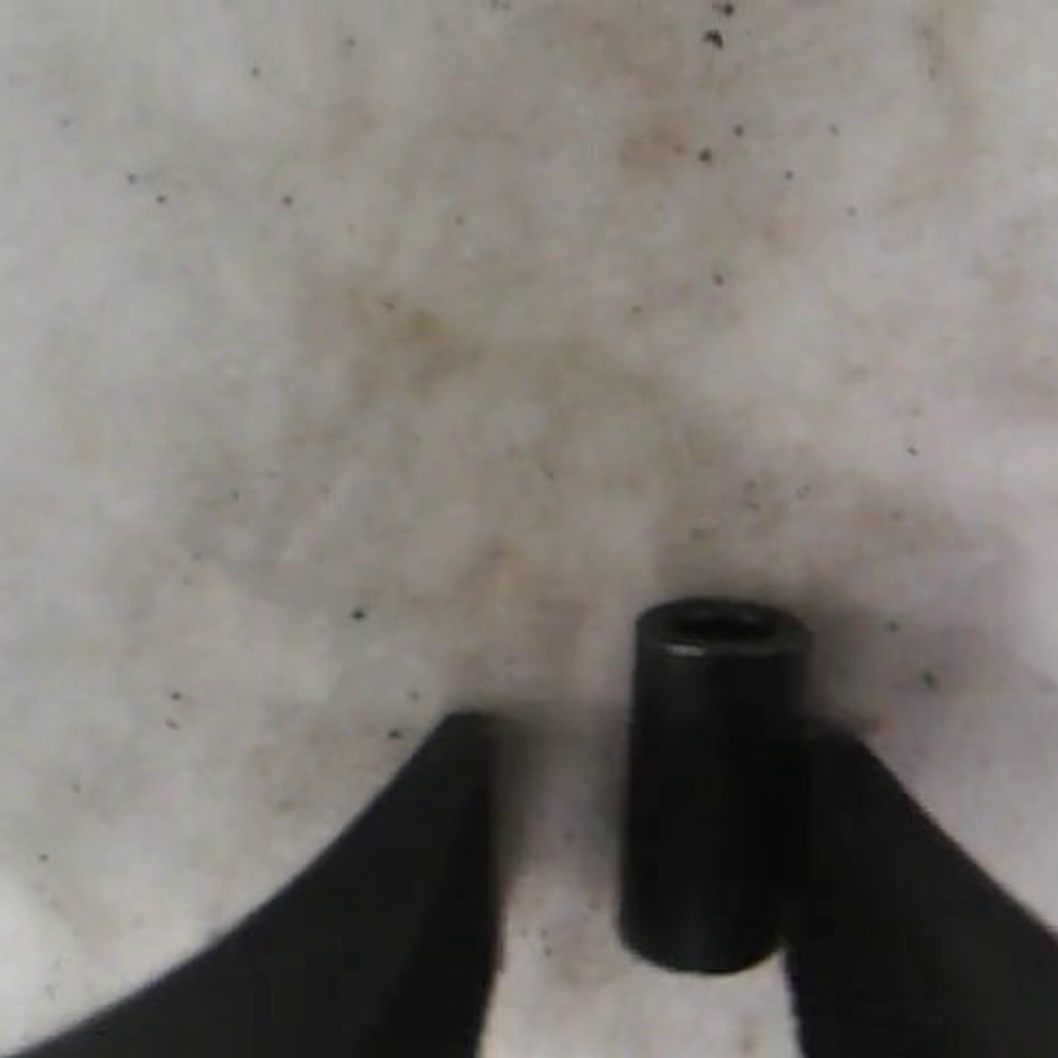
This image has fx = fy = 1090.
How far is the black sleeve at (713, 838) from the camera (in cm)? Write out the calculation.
Physical size ≈ 3.7 cm
Edge pixels: (708, 973), (722, 599)
Size in the image = sqrt((722 - 708)^2 + (973 - 599)^2) = 374 px
Depth = focal length * physical size / size in the image = 1090 * 3.7 / 374 = 10.8 cm
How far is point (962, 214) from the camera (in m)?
0.110
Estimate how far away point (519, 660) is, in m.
0.119
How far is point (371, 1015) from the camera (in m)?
0.073
